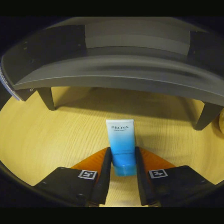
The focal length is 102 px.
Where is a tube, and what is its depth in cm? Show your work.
Position in the image: (121, 144)
Endpoints: (110, 148), (135, 146)
Span in pixels = √((135 - 110)² + (148 - 146)²) = 25 px
True span ≈ 3.4 cm
Distance = focal length · true span / span in pixels = 102 · 3.4 / 25 = 13.9 cm
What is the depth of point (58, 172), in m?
0.066
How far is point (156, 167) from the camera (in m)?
0.087
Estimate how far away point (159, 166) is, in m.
0.089
